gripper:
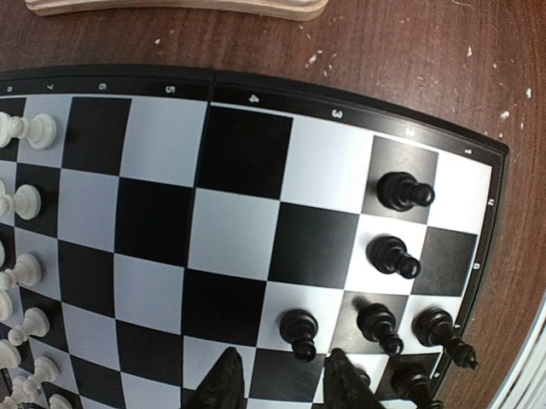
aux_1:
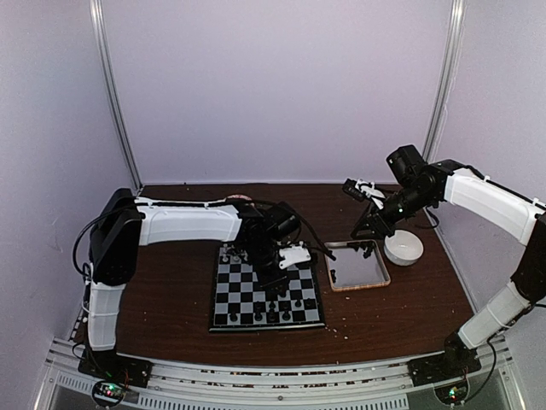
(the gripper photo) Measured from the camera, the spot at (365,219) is 10.9 cm away.
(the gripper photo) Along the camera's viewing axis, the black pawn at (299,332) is 10.5 cm out.
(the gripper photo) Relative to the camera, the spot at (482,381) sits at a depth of 14.9 cm.
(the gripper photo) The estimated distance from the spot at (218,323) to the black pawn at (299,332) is 3.4 cm.
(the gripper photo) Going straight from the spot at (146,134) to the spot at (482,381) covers 25.6 cm.
